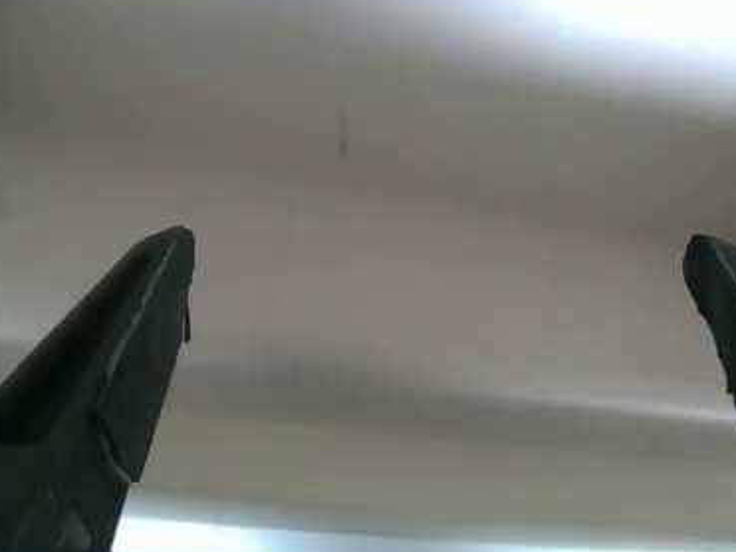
pixel (346,153)/pixel (143,427) closer to camera = Pixel (143,427).
pixel (508,6) camera depth = 249mm.
pixel (143,122) camera range = 271mm.
distance pixel (137,76) to pixel (508,6) = 150mm.
